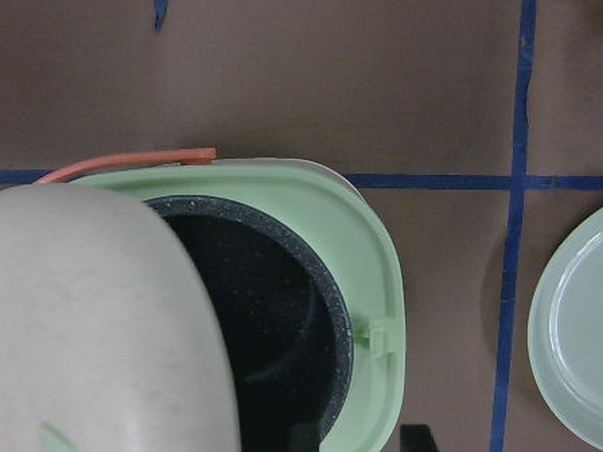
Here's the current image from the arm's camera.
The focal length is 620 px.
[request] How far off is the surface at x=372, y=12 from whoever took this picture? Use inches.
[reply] 16.4 inches
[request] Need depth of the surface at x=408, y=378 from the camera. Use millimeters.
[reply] 458 millimeters
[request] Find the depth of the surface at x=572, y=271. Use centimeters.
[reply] 42.3 centimeters
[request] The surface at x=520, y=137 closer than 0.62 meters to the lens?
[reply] Yes
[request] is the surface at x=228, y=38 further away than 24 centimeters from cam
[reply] Yes
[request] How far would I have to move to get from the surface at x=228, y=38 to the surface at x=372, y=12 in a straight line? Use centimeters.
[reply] 9.8 centimeters
